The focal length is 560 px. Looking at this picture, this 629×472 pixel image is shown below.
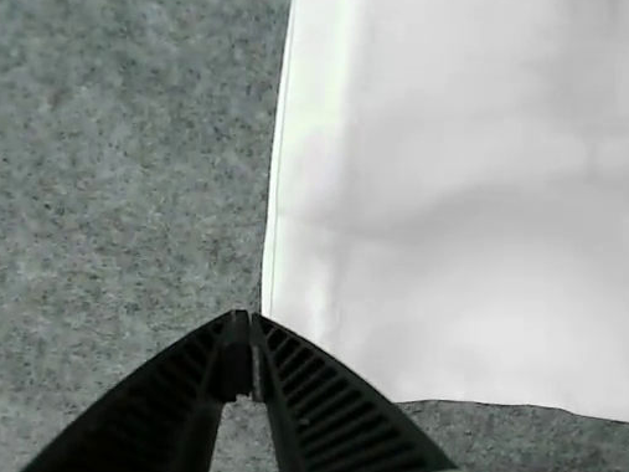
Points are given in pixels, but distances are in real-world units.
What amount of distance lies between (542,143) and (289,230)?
0.07 metres

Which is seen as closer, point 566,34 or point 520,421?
point 566,34

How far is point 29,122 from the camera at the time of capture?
0.488ft

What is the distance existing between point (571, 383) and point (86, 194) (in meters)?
0.17

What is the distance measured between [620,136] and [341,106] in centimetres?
7.7

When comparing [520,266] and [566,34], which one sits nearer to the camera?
[566,34]

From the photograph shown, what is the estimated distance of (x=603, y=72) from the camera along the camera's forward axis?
6.06 inches

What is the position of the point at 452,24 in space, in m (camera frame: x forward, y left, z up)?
(0.146, -0.035, 0.053)

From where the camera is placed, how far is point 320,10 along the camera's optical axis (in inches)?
5.60

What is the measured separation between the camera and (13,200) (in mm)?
158

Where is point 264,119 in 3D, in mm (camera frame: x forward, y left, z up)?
(153, 14, 32)

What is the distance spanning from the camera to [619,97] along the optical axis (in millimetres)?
157

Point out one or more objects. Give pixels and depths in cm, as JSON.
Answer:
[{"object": "white shirt", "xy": [484, 168], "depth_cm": 16.3}]

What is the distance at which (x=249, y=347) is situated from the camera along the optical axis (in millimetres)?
120

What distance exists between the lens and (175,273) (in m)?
0.17

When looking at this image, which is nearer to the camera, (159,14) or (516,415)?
(159,14)

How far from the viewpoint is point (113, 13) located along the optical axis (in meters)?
0.14

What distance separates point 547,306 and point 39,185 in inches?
6.24
